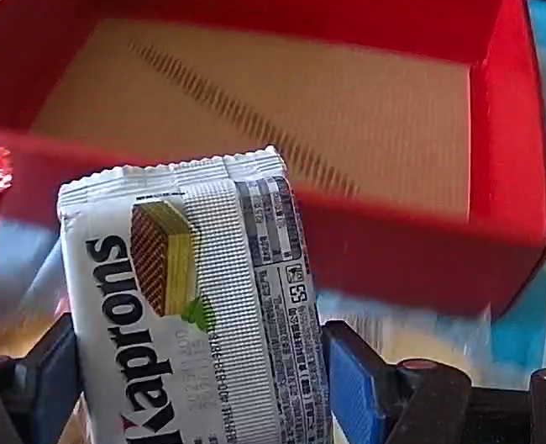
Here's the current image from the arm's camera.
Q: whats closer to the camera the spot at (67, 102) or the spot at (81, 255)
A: the spot at (81, 255)
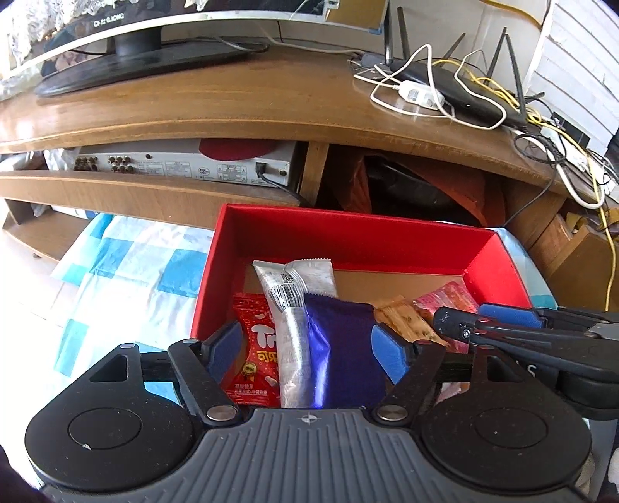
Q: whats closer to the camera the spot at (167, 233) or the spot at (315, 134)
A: the spot at (315, 134)
